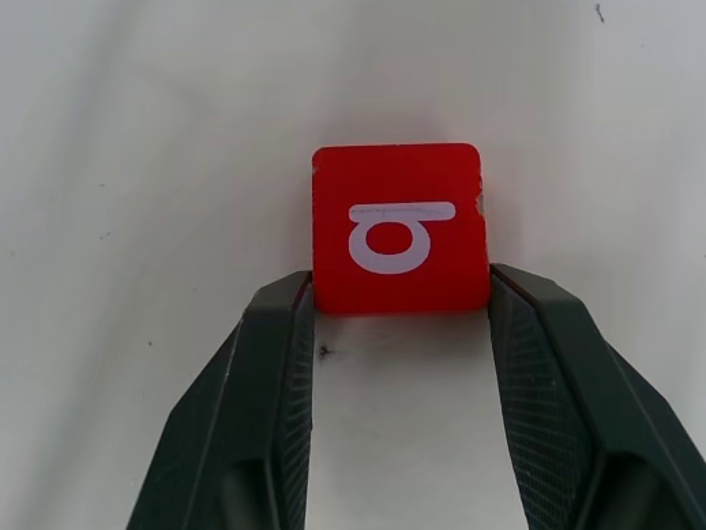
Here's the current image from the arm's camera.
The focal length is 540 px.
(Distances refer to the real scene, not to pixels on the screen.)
Can you estimate how far point (89, 316) is from point (676, 359)? 11.9cm
If you measured from the camera, would point (180, 230) or point (300, 341) be closer? Point (300, 341)
How far does the camera sit from point (615, 293)? 10.6cm
Is it the case that point (252, 429) is closer to the camera than point (89, 316)? True or false? True
How much distance separates the camera from point (676, 359)? 10.4cm
Work out how far point (325, 349) is from the camera's viewpoint. 10.7cm
Please give distance of point (325, 349) from point (615, 293). 5.9cm
